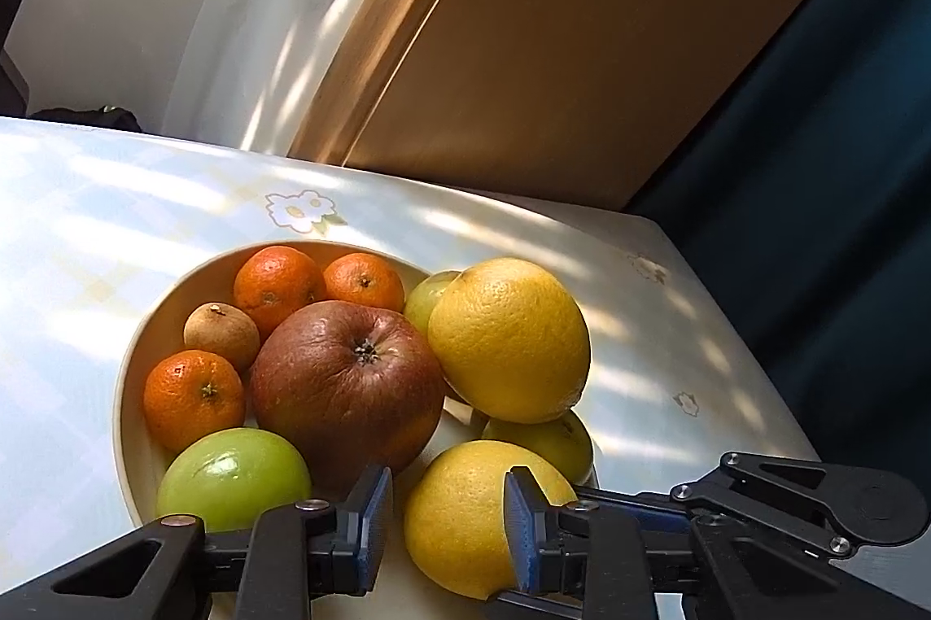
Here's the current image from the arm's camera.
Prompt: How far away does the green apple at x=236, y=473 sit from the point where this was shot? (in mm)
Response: 159 mm

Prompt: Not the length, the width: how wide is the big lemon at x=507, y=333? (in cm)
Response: 5.5 cm

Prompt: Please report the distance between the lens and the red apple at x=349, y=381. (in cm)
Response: 18.6 cm

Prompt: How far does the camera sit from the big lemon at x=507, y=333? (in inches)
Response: 8.1 in

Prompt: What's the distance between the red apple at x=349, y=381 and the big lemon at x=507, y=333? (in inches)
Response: 2.2 in

